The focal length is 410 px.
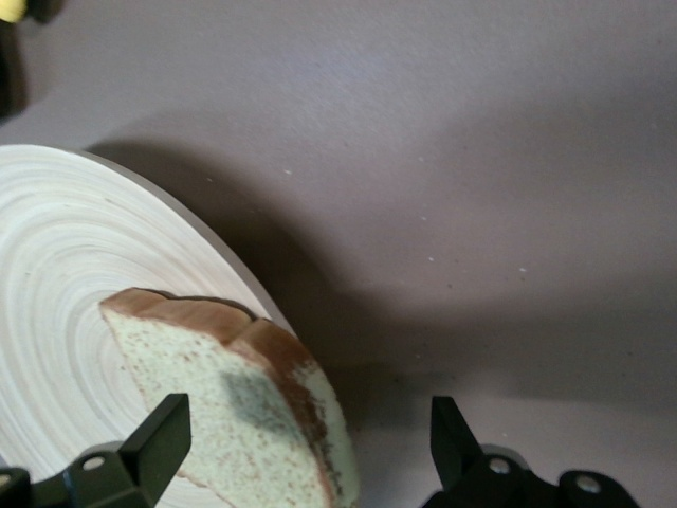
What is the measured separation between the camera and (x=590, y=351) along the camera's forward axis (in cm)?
15.2

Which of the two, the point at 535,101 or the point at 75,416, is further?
the point at 75,416

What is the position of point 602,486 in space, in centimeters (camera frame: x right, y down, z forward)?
(6.0, 5.3, 9.3)

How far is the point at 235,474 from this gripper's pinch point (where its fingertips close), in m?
0.06

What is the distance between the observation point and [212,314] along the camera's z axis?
16.2 cm

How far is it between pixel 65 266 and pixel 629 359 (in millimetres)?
283

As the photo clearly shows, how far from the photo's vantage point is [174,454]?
0.14 meters

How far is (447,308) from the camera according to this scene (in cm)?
16.9

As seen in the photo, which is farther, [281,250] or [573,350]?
[281,250]

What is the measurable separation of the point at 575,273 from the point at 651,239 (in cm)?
2.5

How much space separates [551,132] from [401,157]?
5.2 cm

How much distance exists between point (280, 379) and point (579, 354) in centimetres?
11.2

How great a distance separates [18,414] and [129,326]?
7.48 inches

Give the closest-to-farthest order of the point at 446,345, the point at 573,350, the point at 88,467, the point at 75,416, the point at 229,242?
the point at 88,467
the point at 573,350
the point at 446,345
the point at 229,242
the point at 75,416

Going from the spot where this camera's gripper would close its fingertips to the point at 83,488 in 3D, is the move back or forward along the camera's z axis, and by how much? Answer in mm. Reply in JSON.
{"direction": "back", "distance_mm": 69}

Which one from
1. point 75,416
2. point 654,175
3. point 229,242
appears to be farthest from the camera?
point 75,416

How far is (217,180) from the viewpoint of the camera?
19.5 cm

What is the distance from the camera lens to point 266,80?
0.555ft

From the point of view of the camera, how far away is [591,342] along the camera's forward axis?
0.494ft

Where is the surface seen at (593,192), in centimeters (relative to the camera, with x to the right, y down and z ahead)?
(8.4, -2.1, 13.5)

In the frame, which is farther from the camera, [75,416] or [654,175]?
[75,416]

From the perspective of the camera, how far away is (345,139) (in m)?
0.16

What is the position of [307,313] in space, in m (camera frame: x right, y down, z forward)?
(-0.016, 0.028, 0.199)

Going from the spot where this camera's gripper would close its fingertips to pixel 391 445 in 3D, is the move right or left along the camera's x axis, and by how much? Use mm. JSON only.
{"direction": "right", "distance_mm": 36}

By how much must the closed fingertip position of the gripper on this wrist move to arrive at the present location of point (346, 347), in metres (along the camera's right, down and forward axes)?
(0.013, -0.016, 0.032)

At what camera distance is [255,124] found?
0.582 ft

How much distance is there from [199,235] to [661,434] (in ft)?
0.62
